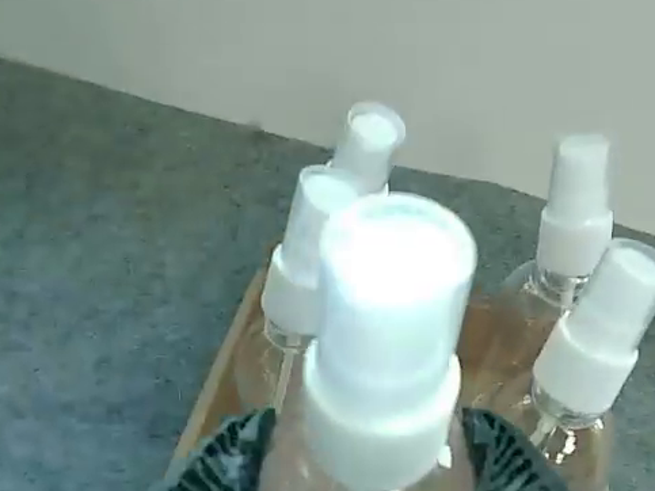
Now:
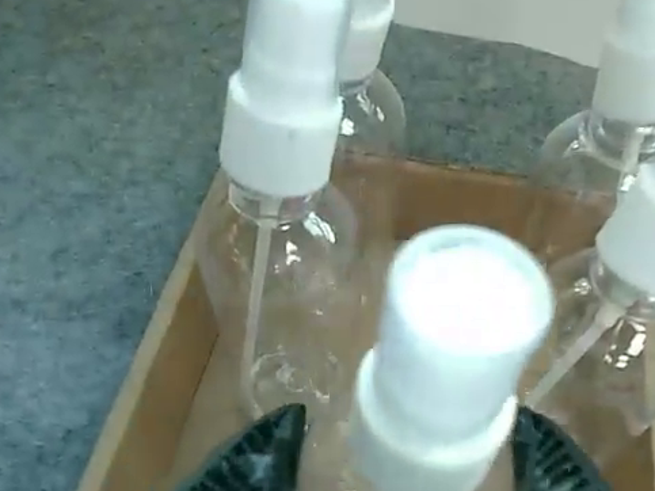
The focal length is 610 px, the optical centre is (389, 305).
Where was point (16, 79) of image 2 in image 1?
[67, 211]
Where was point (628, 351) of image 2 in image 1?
[563, 451]
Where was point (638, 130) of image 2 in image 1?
[571, 280]
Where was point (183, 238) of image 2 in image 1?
[207, 349]
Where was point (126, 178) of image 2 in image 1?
[159, 297]
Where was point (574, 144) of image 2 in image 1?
[525, 286]
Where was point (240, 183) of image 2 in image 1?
[275, 323]
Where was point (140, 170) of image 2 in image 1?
[171, 290]
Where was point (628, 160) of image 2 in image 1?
[566, 300]
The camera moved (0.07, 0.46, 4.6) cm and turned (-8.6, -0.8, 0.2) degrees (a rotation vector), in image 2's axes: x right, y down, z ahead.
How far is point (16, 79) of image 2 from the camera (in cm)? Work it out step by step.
Match in image 1: (67, 211)
Lens distortion: small
With the camera's turn undone = (67, 211) rotated by (8.6, 0.8, -0.2) degrees = (66, 117)
Parallax in x = 66 - 16 = 50 px
Pixels from centre = 66 - 389 = -323 px
Depth = (focal length · move right - pixels from centre · move ahead) / parallax = (610 · 0.07 - (-323) · 4.6) / 50 = (42.7 - (-1485.8)) / 50 = 1528.5 / 50 = 30.6 cm
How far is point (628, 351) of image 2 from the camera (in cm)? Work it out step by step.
Match in image 1: (563, 451)
Lens distortion: small
With the camera's turn undone = (563, 451) rotated by (8.6, 0.8, -0.2) degrees = (568, 357)
Parallax in x = 568 - 628 = -60 px
Pixels from centre = 568 - 389 = 179 px
Depth = (focal length · move right - pixels from centre · move ahead) / parallax = (610 · 0.07 - 179 · 4.6) / (-60) = (42.7 - 823.4) / (-60) = -780.7 / (-60) = 13.0 cm
